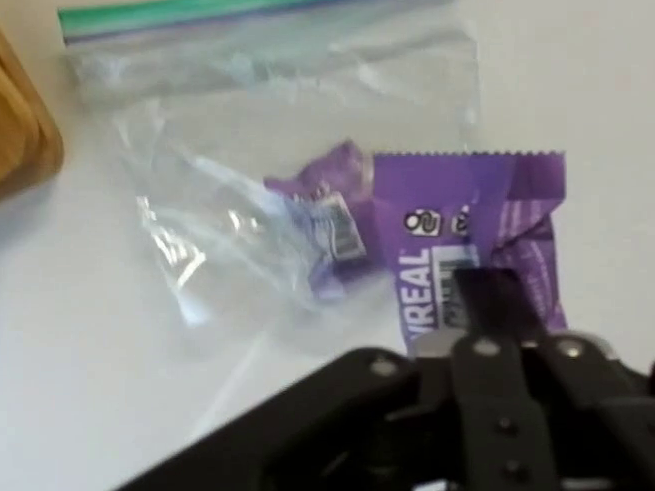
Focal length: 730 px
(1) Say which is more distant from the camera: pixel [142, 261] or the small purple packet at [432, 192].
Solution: Pixel [142, 261].
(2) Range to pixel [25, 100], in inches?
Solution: 13.2 inches.
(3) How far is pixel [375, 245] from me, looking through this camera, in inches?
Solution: 13.1 inches.
